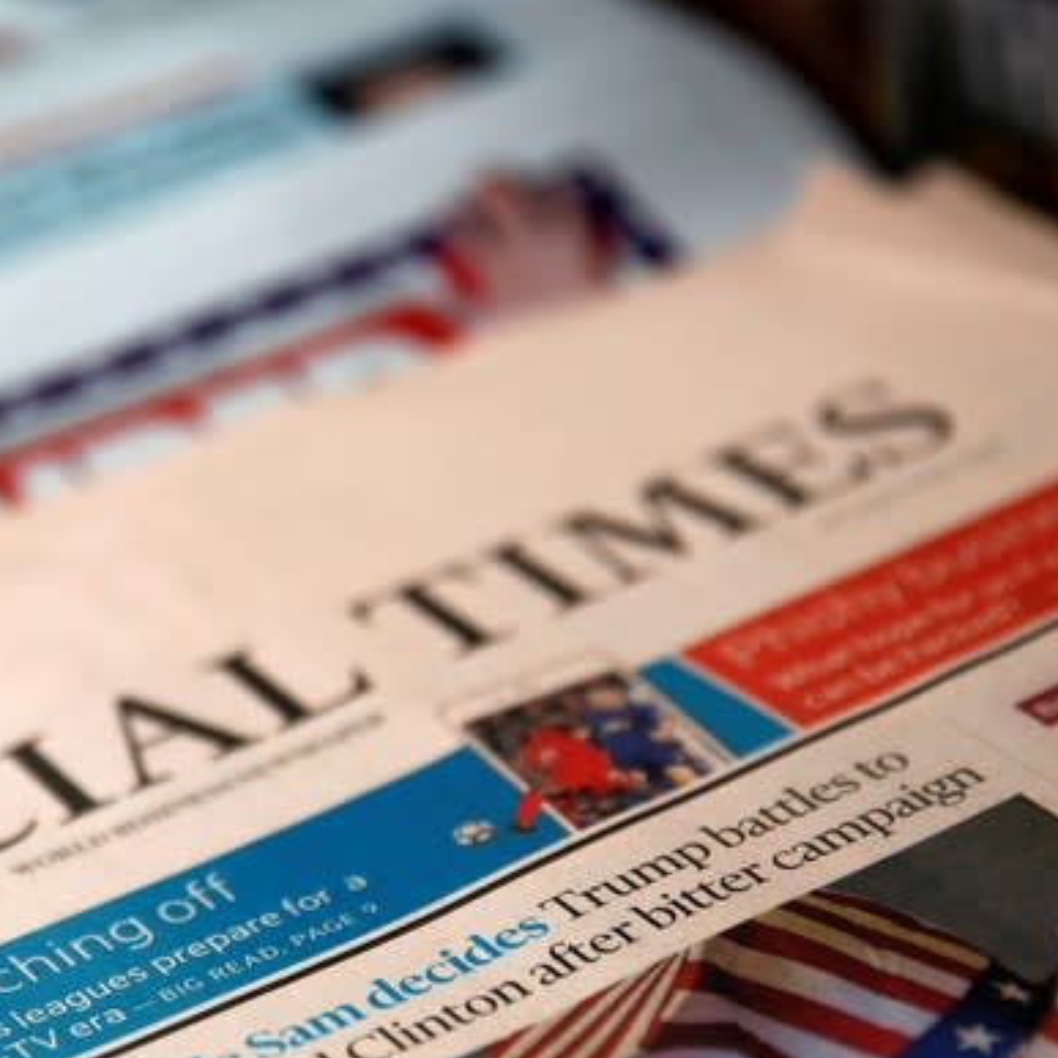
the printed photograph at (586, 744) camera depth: 58 cm
